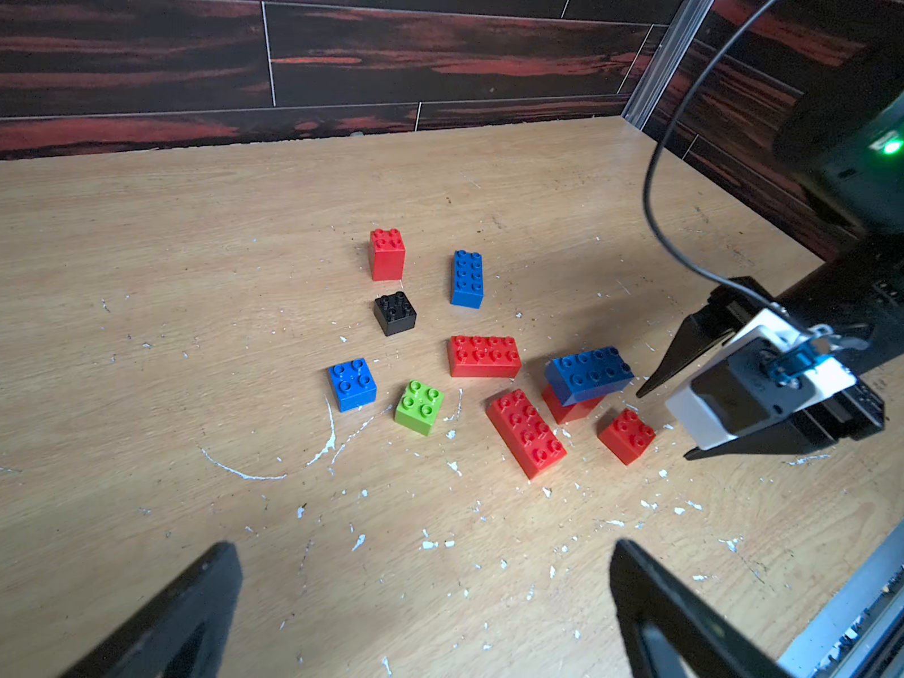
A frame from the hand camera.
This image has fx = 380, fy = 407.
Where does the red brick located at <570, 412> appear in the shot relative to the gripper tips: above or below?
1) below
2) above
2
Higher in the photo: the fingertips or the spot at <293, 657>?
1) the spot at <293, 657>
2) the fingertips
2
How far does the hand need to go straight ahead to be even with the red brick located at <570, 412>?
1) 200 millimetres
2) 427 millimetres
1
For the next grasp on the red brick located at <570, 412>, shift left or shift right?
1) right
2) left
1
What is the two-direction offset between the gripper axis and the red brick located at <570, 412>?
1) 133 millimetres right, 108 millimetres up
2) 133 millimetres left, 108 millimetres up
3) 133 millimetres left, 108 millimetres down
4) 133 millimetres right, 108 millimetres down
4
